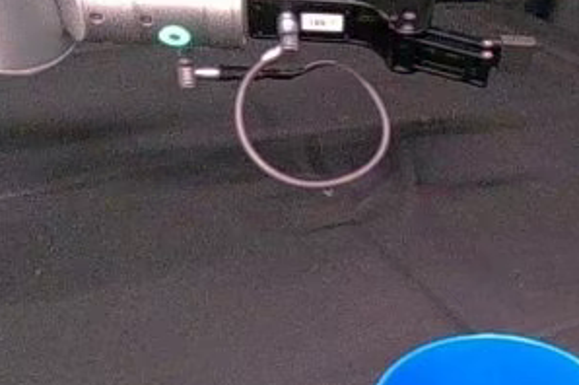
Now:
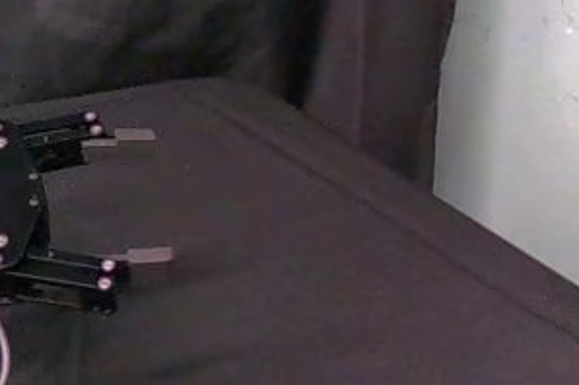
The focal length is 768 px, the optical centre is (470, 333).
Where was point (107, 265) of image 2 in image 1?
[487, 43]
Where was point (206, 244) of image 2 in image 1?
[499, 107]
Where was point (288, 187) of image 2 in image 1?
[561, 75]
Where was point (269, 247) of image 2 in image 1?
[554, 112]
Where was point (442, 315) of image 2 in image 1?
out of view
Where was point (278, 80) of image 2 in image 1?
[531, 8]
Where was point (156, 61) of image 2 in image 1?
out of view
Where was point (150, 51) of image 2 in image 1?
out of view
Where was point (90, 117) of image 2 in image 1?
out of view
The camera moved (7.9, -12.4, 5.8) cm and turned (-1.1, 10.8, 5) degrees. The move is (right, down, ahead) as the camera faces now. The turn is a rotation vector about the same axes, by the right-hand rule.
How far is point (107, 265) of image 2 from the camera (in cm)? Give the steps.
In image 1: (487, 43)
Lens distortion: small
Corrected for the turn = (487, 43) rotated by (1.1, -10.8, -5) degrees = (314, 27)
Shift in y = 27 − 265 = -238 px
Pixels from centre = 27 − 333 = -306 px
Depth = (focal length × move down − pixels from centre × move ahead) ÷ shift = (768 × (-12.4) − (-306) × 5.8) ÷ (-238) = (-9523.2 − (-1774.8)) ÷ (-238) = -7748.4 ÷ (-238) = 32.6 cm
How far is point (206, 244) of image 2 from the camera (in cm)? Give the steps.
In image 1: (499, 107)
Lens distortion: small
Corrected for the turn = (499, 107) rotated by (1.1, -10.8, -5) degrees = (332, 92)
Shift in y = 92 − 244 = -152 px
Pixels from centre = 92 − 333 = -241 px
Depth = (focal length × move down − pixels from centre × move ahead) ÷ shift = (768 × (-12.4) − (-241) × 5.8) ÷ (-152) = (-9523.2 − (-1397.8)) ÷ (-152) = -8125.4 ÷ (-152) = 53.5 cm
